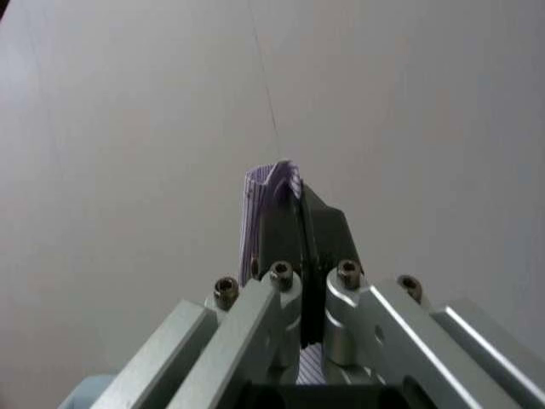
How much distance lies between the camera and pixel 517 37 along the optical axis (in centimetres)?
41.3

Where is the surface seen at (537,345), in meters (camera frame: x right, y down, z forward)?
(0.415, 0.162, 0.423)

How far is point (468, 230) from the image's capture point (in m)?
0.46

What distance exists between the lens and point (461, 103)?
0.46 meters

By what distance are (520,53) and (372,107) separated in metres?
0.22

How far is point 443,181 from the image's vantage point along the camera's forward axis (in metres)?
0.48

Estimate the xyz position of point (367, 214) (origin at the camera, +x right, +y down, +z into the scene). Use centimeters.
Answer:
(19.6, 1.2, 55.4)

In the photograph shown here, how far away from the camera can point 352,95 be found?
0.55 metres

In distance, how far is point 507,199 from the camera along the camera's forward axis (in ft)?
1.41

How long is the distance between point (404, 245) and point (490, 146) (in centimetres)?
18.1

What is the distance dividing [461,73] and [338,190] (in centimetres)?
25.8

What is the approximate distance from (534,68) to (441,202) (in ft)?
0.62

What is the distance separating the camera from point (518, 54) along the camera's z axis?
0.41 metres

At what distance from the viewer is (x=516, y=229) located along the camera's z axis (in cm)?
42.6

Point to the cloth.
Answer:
[271, 185]
